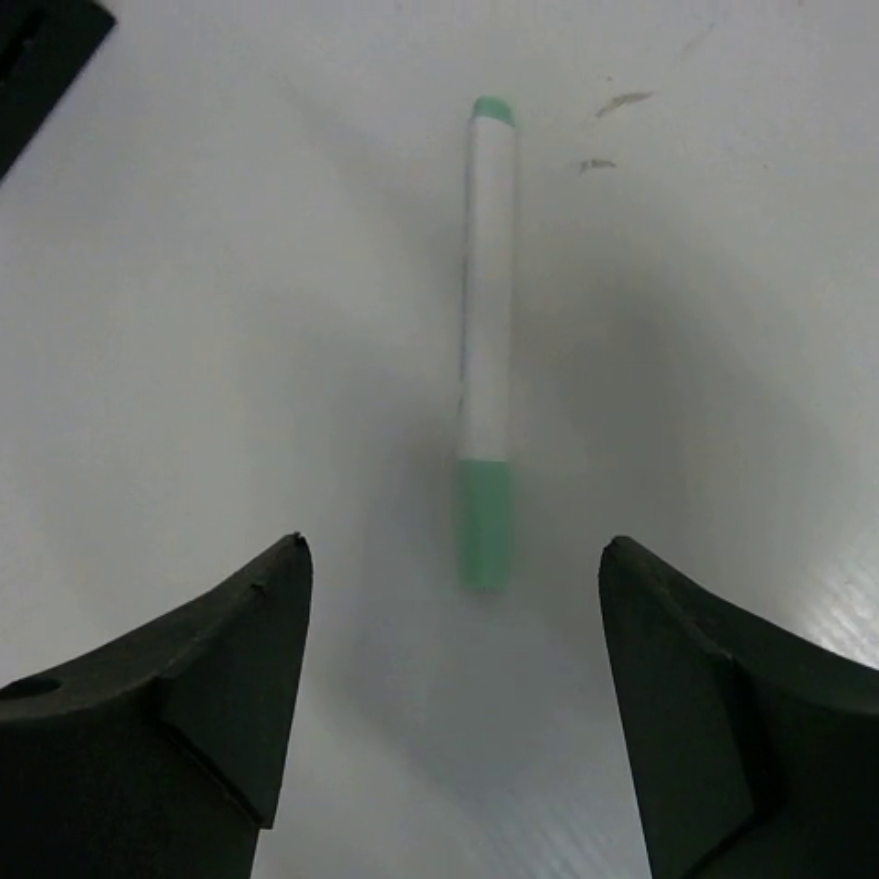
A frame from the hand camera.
Tell me the sideways offset of the green cap relative to the end effector. Measure in m. Reply in plain English.
Should be 0.008 metres to the right.
please estimate depth for the green cap
Measure in m. Reply in plain English.
The camera is 0.179 metres from the green cap.
